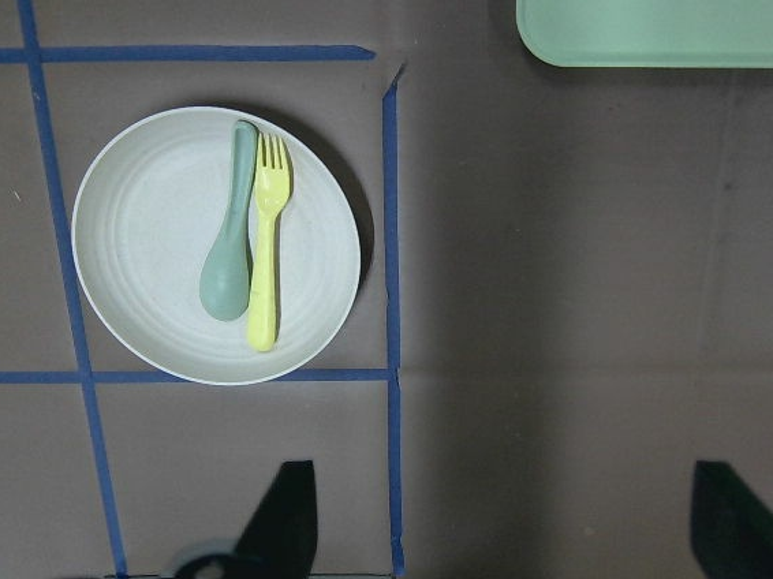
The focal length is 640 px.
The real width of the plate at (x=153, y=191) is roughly 0.21 m.
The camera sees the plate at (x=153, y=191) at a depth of 0.46 m.
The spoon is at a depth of 0.47 m.
